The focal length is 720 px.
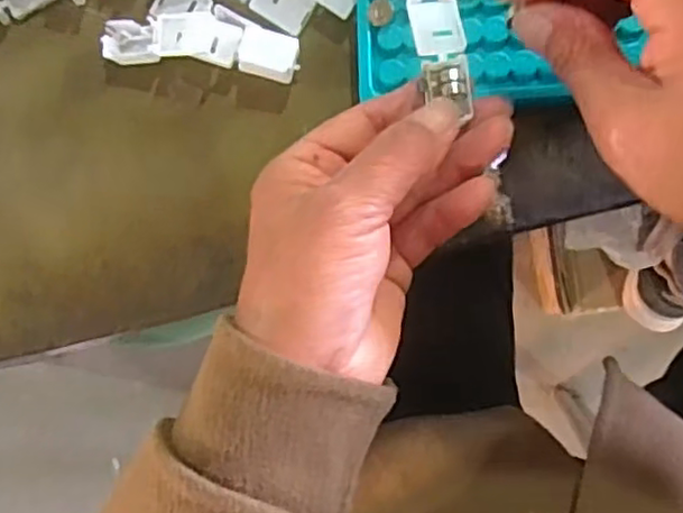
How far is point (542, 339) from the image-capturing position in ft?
3.292

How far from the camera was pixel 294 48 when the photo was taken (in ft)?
1.068

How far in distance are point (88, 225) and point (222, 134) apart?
0.253 ft

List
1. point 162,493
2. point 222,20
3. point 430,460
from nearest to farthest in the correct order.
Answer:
point 162,493, point 222,20, point 430,460

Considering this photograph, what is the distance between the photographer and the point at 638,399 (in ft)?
1.258

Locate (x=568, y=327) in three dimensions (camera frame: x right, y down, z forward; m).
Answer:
(0.313, 0.098, 0.996)

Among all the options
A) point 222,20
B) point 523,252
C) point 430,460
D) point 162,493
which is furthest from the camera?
point 523,252

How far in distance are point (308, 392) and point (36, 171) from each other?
0.192 m

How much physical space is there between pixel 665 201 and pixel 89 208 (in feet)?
0.822

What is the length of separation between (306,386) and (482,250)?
280 mm

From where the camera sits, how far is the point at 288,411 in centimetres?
24.0

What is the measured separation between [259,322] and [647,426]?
22.6 centimetres

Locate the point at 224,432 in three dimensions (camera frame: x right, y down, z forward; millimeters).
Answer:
(-38, 58, 239)

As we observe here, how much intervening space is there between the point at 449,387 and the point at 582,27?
30.2 centimetres

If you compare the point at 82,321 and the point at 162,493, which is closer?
the point at 162,493

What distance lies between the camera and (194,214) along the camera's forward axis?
343 mm

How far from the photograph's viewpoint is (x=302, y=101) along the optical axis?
0.338 meters

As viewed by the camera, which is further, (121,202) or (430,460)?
(430,460)

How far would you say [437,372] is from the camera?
49.8cm

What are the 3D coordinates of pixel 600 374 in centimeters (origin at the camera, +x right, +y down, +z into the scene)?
(35.4, 16.2, 98.4)

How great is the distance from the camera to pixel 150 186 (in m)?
0.344

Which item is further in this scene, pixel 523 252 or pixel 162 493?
pixel 523 252

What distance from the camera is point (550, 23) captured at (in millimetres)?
256
